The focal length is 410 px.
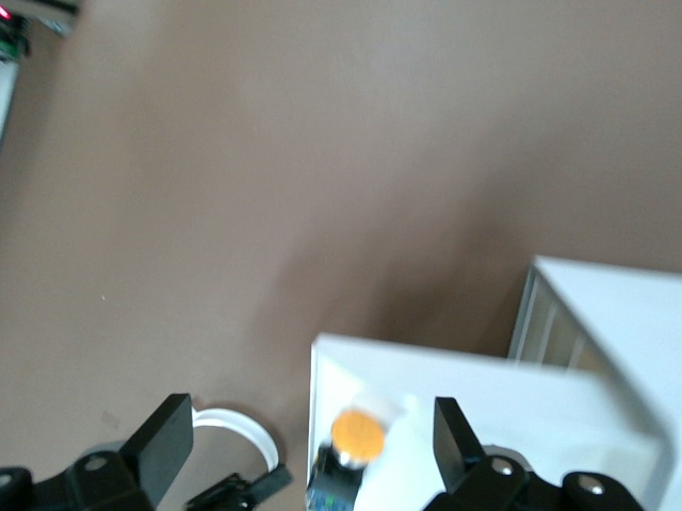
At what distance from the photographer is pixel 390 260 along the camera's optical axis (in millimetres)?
483

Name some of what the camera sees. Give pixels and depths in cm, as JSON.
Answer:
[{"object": "cap", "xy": [360, 434], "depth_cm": 29.0}]

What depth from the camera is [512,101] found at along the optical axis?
0.407 m

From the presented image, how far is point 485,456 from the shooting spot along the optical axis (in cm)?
11.0

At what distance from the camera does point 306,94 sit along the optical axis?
437 mm

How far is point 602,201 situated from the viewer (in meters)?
0.422

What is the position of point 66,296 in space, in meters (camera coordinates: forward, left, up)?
(0.584, 0.396, -0.056)

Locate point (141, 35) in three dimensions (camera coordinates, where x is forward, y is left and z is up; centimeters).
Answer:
(44.6, 22.1, 24.2)

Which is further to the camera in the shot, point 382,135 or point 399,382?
point 382,135

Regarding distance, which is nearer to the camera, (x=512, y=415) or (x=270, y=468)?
(x=512, y=415)

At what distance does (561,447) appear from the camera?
0.230m

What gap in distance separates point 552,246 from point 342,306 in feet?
0.816

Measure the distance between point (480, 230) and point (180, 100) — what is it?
36.5 cm

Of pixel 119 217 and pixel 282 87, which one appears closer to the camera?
pixel 282 87

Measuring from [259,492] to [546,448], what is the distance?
1.559ft

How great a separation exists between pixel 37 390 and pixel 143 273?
316 mm

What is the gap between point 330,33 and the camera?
0.414m

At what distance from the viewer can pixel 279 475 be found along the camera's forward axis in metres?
0.580
